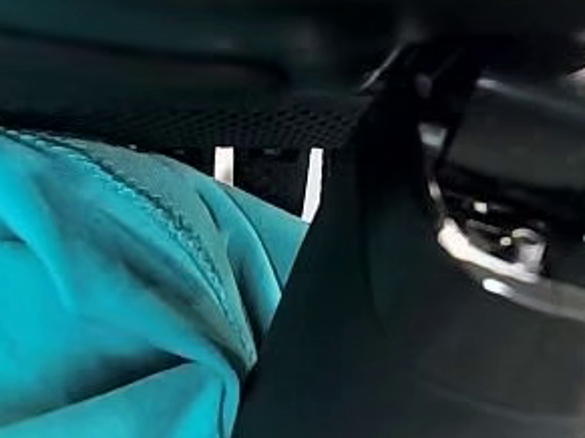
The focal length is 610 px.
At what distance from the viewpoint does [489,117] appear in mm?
70

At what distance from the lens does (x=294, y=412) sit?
84 mm

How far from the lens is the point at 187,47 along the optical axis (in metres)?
0.066

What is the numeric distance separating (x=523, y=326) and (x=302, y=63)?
0.124 feet

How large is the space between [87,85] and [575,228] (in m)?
0.062

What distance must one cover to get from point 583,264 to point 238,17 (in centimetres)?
5.1

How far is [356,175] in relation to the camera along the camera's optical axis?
0.250 feet

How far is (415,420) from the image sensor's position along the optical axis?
0.075 meters

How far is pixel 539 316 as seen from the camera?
6.8 cm

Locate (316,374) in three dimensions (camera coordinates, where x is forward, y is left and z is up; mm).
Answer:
(81, -3, -21)

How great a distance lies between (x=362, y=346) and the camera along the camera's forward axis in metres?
0.076

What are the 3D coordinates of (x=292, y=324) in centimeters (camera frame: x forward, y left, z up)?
(8.5, 0.0, -1.5)

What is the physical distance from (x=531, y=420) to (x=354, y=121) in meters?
0.043

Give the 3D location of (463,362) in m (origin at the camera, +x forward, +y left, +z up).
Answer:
(0.071, -0.020, -0.017)

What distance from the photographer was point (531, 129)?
71mm

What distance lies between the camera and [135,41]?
2.55 inches

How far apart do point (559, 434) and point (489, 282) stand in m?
0.024
